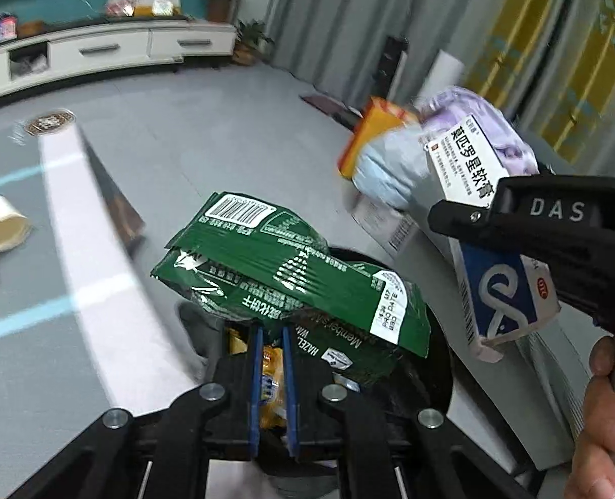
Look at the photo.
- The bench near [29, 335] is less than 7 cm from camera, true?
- No
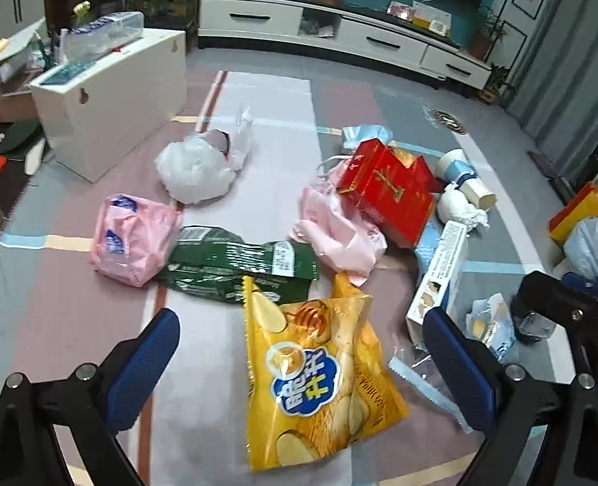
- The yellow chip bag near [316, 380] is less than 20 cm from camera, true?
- Yes
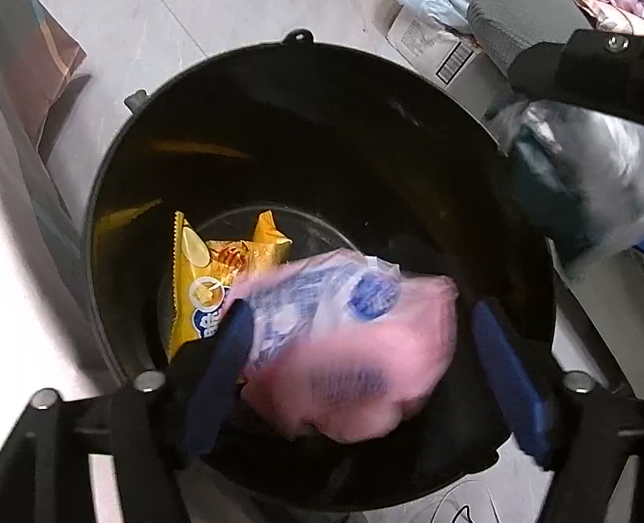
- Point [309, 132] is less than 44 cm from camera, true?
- Yes
